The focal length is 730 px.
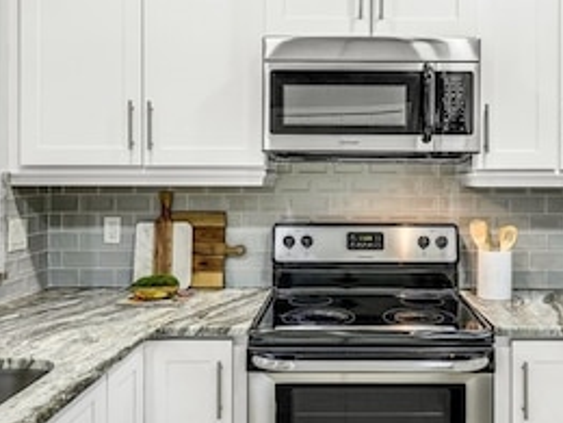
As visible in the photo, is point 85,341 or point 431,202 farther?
point 431,202

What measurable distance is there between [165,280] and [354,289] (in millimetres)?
704

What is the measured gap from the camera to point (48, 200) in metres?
2.97

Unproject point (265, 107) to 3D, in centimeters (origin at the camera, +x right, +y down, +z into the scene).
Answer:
(-5, -35, 245)

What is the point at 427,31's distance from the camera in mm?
2422

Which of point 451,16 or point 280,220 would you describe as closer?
point 451,16

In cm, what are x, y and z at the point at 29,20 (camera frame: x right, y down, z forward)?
(-87, -67, 259)

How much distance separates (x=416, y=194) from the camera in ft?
9.24

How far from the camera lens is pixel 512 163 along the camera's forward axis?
2.48 metres

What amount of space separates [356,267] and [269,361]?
2.26ft

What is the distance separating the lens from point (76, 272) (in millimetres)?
2980

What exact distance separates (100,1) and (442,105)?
4.08 feet

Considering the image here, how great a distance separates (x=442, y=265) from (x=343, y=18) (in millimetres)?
1004

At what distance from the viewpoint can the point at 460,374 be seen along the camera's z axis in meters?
2.16

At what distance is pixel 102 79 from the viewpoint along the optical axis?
258 centimetres

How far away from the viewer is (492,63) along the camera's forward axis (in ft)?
8.08

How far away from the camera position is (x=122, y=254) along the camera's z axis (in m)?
2.96

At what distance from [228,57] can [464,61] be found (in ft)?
2.67

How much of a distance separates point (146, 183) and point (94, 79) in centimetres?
40

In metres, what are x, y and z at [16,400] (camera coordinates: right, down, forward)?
(-0.54, 0.39, 1.58)
